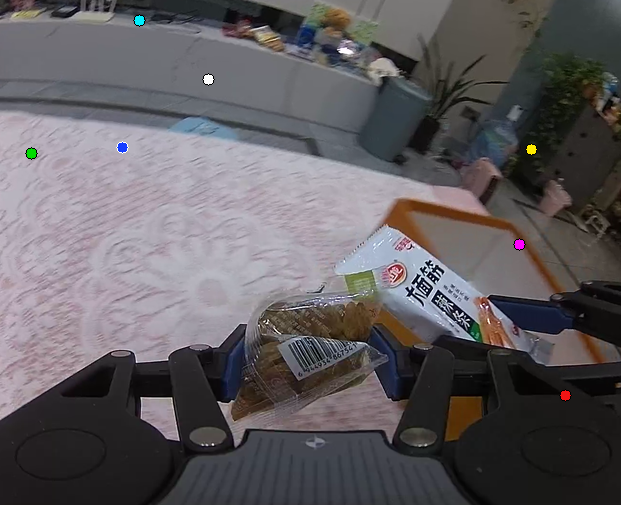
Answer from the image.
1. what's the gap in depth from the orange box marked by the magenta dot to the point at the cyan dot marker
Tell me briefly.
I'd say 82.1 centimeters.
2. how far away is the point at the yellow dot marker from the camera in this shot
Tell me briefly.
Close to 238.2 centimeters.
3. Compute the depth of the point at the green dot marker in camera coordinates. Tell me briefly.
About 35.7 centimeters.
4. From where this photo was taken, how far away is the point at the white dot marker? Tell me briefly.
About 148.2 centimeters from the camera.
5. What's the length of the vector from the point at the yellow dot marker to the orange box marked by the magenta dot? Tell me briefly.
Roughly 257.4 centimeters in a straight line.
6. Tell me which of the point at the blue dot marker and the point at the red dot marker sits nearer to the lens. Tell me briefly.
The point at the red dot marker is closest.
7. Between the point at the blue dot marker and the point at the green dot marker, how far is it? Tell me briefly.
About 13.6 centimeters.
